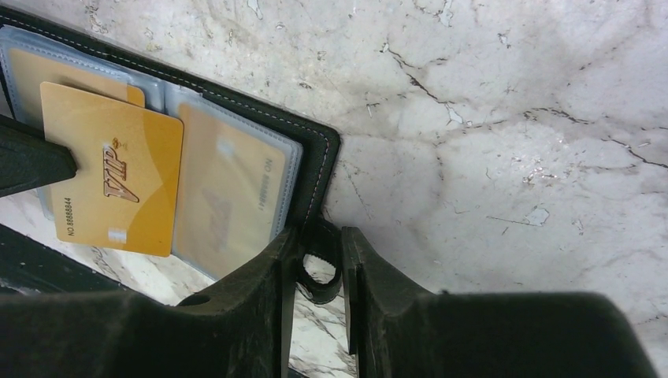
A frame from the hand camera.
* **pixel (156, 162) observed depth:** 15.0 cm.
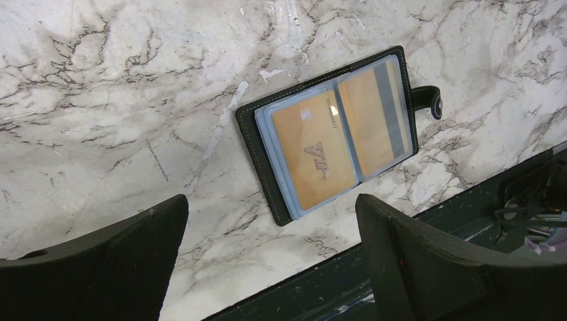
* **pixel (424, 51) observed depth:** 26.2 cm.
